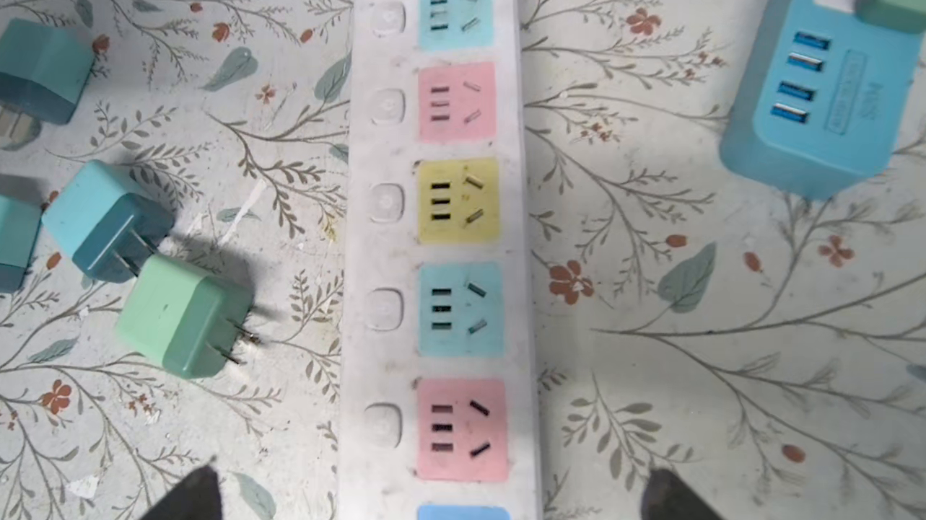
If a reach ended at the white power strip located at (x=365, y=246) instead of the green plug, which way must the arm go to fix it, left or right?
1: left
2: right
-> 1
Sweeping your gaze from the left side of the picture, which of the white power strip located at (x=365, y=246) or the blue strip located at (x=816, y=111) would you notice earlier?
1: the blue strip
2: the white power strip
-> 2
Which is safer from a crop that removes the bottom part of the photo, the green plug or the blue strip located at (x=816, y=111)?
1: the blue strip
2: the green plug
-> 1
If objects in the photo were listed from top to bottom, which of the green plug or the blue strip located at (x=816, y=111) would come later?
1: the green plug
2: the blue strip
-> 1
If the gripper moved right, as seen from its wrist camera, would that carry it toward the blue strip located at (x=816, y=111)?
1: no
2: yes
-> 2
